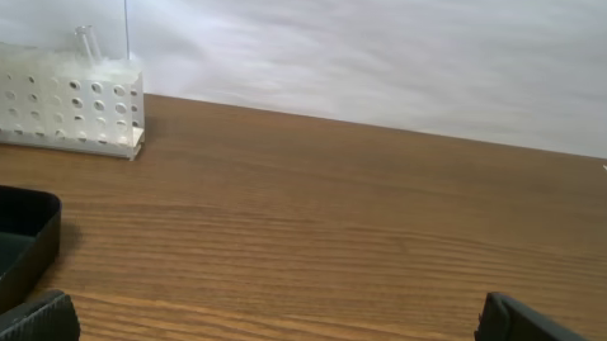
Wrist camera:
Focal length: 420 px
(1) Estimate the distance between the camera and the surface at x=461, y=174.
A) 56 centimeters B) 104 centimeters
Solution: A
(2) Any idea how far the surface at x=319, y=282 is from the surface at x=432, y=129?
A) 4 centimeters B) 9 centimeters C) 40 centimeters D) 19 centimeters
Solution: C
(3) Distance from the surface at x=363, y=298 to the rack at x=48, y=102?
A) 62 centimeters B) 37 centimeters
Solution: B
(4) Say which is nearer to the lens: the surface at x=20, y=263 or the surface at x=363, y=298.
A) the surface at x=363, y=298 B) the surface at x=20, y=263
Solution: B
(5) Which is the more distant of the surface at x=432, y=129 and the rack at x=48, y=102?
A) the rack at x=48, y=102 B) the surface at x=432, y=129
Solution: B
